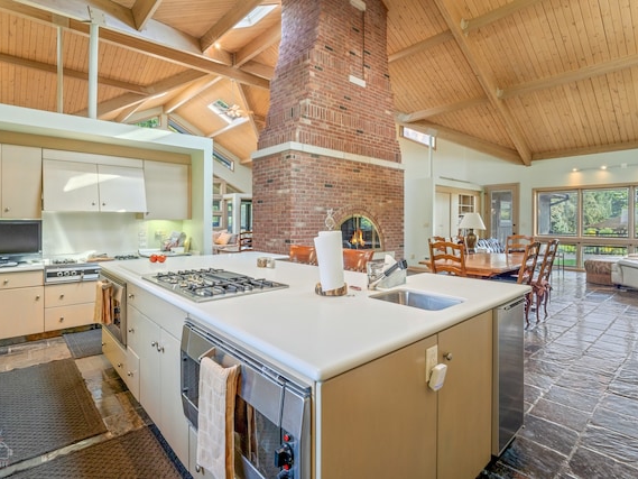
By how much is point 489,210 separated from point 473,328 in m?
9.65

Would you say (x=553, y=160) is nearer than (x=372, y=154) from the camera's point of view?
No

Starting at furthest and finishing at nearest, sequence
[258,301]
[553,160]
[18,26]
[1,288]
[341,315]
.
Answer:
[553,160], [18,26], [1,288], [258,301], [341,315]

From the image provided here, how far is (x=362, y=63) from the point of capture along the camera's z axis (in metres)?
5.73

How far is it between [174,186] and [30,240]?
1671 millimetres

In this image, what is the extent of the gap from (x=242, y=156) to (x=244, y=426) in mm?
11685

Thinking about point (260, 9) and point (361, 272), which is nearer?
point (361, 272)

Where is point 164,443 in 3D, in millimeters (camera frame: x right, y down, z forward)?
(-889, 1171, 1998)

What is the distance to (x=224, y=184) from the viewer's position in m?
12.1

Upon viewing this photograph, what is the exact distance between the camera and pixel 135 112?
10.1 metres

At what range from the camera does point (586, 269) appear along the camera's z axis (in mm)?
6894

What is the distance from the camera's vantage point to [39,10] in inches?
165

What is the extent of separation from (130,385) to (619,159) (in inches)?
407

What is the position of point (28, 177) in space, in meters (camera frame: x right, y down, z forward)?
(-3.10, -0.66, 3.70)

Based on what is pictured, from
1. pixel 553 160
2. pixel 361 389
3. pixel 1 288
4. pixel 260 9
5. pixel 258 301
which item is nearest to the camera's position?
pixel 361 389

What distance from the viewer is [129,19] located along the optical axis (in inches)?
171

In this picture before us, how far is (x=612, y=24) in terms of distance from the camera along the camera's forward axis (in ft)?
16.9

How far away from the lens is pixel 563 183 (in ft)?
28.7

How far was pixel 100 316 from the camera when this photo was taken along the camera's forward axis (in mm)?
2551

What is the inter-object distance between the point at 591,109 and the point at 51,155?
29.9 feet

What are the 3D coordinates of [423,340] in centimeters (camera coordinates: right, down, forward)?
(36, 35, 120)

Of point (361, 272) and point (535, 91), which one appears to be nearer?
point (361, 272)

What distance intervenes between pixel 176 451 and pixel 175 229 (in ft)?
12.3
